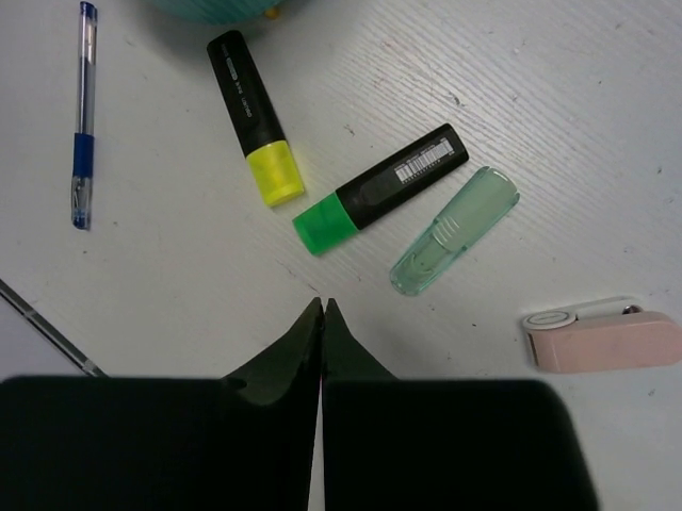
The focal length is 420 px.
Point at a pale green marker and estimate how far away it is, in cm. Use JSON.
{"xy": [488, 196], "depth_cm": 21.9}
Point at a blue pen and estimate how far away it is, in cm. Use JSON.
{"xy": [83, 141], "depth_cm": 28.4}
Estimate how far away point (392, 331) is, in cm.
25.6
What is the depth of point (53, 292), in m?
0.31
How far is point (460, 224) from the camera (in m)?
0.22
